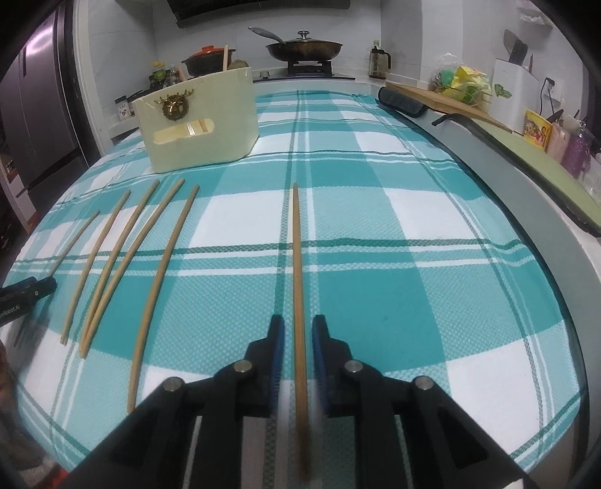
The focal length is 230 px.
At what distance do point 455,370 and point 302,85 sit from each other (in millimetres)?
790

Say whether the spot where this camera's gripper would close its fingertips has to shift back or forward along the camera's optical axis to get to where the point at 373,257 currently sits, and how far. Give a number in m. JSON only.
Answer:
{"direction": "forward", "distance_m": 0.028}

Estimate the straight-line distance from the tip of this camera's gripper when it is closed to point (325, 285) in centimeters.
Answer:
3.1

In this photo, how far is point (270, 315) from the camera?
0.133 meters

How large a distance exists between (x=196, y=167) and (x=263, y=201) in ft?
0.470

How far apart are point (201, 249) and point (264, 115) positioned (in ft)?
1.341

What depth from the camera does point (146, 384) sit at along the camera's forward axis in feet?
0.330

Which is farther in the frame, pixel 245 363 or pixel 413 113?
pixel 413 113

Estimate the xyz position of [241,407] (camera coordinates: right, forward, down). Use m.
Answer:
(-0.018, 0.064, 0.049)

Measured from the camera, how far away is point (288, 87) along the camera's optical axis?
58.9 cm

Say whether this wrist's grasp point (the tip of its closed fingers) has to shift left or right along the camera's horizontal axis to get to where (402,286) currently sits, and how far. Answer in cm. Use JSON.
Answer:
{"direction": "right", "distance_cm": 6.8}

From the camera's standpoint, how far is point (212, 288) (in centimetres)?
14.7

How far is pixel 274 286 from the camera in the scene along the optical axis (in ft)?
0.481

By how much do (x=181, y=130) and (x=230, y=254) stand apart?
20.3 cm

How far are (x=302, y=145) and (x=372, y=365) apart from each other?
28.9cm

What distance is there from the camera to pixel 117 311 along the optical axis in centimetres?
13.4

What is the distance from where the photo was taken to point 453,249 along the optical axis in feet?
0.515

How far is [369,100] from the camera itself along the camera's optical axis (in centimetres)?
56.6

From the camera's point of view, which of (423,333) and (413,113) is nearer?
(423,333)

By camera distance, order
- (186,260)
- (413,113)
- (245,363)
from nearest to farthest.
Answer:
(245,363), (186,260), (413,113)

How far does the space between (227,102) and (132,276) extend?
21.6cm

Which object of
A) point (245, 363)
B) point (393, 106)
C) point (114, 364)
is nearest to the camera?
point (245, 363)

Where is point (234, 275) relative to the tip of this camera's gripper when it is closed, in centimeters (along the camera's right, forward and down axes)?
(-4.4, 2.5, -2.6)

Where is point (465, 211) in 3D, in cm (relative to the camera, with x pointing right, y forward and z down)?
(17.7, 19.0, -5.1)

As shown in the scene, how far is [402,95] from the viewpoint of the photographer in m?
0.381

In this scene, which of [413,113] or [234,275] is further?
[413,113]

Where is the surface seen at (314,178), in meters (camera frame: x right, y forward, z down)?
(0.019, 0.233, -0.086)
